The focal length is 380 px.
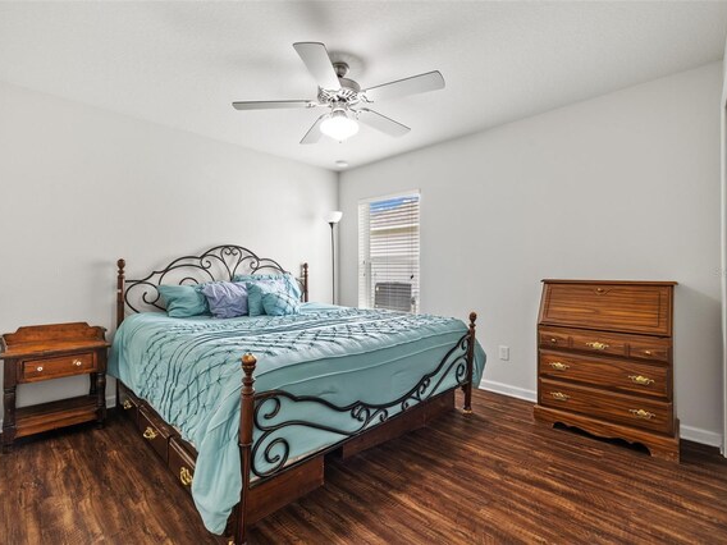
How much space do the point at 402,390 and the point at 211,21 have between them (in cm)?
246

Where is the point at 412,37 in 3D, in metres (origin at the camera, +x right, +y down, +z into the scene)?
(0.29, -1.40, 2.26)

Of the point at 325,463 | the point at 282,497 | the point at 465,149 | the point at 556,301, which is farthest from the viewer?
the point at 465,149

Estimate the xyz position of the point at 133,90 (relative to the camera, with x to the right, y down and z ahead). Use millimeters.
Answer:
(-1764, -1398, 2822)

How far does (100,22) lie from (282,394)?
7.46 feet

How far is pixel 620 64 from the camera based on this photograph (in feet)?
8.62

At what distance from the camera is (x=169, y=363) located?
2.13 metres

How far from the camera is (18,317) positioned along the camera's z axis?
272 centimetres

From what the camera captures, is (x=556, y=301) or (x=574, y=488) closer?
(x=574, y=488)

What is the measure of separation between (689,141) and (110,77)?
13.5 feet

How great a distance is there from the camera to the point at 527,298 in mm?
3516

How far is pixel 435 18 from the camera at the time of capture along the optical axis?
210 cm

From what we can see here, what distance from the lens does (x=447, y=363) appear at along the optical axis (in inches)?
115

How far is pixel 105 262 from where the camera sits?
3150mm

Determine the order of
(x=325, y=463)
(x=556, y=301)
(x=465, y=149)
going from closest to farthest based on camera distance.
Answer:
1. (x=325, y=463)
2. (x=556, y=301)
3. (x=465, y=149)

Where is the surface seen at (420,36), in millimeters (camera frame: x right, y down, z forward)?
(335, -1403, 2255)

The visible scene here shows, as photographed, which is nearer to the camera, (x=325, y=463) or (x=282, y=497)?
(x=282, y=497)

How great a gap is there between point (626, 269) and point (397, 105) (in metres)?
2.23

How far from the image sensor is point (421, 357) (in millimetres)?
2613

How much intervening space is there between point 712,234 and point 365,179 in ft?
11.2

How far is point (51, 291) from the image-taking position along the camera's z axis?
2.86 metres

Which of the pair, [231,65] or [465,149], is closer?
[231,65]

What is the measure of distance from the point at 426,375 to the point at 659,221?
2.06 m
